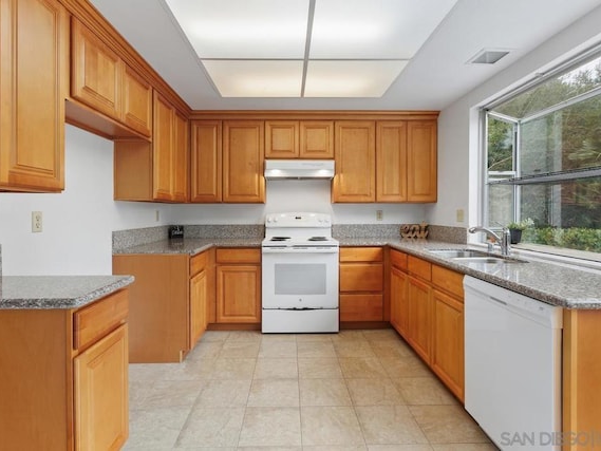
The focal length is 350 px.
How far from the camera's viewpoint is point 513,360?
5.04 feet

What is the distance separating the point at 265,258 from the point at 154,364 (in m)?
1.30

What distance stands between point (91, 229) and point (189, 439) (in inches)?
58.9

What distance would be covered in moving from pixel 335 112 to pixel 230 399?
2835mm

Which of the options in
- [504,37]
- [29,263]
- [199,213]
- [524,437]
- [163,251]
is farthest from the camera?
[199,213]

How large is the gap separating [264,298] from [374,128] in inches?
83.4

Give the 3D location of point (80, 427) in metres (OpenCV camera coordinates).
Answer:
(-0.81, 0.75, 1.29)

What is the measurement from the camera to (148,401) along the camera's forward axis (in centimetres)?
218

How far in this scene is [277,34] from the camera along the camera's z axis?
214cm

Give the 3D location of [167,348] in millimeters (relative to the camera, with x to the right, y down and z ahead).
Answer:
(-1049, 965, 2746)

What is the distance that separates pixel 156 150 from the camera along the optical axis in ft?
9.15

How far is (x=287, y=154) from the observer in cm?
370

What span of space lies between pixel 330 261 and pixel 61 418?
8.11ft

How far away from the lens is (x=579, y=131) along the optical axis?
214 cm

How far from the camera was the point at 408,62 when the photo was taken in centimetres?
250

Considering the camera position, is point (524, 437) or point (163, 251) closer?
point (524, 437)

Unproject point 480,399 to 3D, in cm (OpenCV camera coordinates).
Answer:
(93, 90, 181)

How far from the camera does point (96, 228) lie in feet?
8.06

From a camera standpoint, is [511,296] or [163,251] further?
[163,251]

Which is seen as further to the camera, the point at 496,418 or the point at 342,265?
the point at 342,265

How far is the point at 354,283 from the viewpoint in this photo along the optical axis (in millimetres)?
3491

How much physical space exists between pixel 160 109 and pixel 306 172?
1500mm

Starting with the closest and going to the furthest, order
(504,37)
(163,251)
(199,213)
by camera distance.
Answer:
(504,37)
(163,251)
(199,213)
